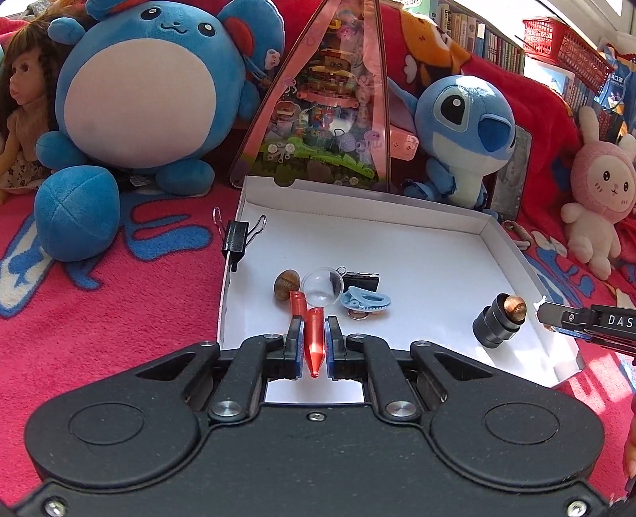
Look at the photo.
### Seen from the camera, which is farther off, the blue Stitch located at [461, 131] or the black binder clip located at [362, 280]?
blue Stitch

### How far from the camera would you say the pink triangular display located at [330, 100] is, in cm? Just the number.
27.5

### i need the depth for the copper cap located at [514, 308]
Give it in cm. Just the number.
19.4

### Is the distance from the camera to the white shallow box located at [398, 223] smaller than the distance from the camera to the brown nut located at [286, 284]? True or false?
False

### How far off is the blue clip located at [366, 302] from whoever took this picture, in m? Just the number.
0.207

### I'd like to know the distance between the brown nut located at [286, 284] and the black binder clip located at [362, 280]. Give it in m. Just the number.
0.057

